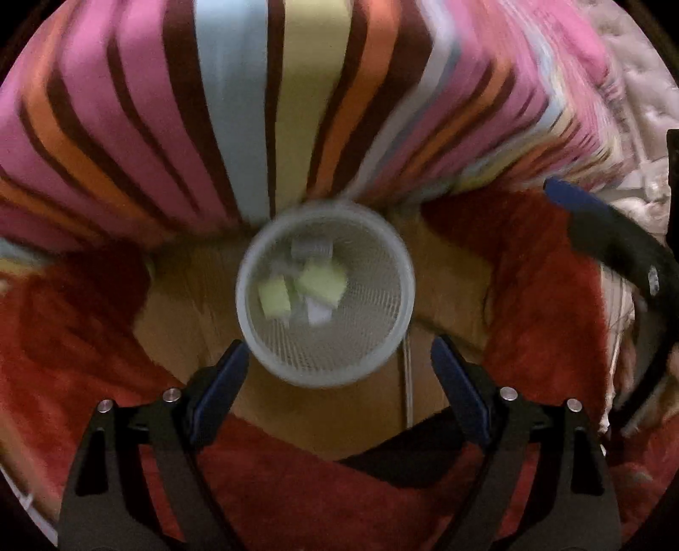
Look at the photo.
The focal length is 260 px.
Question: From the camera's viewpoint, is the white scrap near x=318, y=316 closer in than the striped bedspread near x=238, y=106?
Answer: no

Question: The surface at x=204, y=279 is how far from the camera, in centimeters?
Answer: 49.3 cm

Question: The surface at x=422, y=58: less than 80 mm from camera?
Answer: no

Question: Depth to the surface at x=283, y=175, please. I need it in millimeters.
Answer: 203 mm

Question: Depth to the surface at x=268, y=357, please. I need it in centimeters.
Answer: 31.6 cm

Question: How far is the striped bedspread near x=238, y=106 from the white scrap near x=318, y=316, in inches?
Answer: 18.8 in

